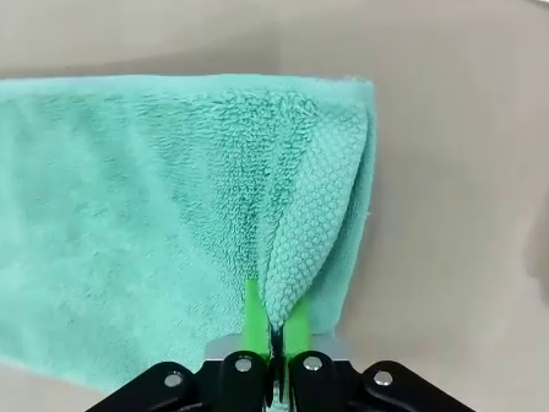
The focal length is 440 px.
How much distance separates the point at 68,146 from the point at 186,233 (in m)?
0.07

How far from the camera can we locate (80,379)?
0.22 metres

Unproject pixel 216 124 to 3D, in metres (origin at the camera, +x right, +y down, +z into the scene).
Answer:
(-0.022, -0.031, 0.164)

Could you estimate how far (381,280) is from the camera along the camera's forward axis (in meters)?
0.21

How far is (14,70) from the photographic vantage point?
19.6 centimetres

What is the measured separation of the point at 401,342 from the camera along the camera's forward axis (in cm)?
22.3

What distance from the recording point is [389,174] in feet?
0.64

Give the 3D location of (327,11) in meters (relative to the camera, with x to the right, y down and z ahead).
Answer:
(0.023, -0.082, 0.176)

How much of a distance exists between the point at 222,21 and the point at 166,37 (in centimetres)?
2.7

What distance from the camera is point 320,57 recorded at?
182 mm

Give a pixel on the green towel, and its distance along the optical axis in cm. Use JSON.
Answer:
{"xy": [102, 206], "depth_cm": 18.9}

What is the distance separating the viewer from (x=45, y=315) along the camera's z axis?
21.1 centimetres

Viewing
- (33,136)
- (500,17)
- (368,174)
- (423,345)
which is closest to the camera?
(368,174)

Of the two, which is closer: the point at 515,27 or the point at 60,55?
the point at 515,27

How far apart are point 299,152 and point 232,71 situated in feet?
0.23

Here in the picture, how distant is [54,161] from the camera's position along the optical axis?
0.19m

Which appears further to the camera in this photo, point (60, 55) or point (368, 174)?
point (60, 55)

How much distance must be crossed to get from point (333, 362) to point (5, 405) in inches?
12.10
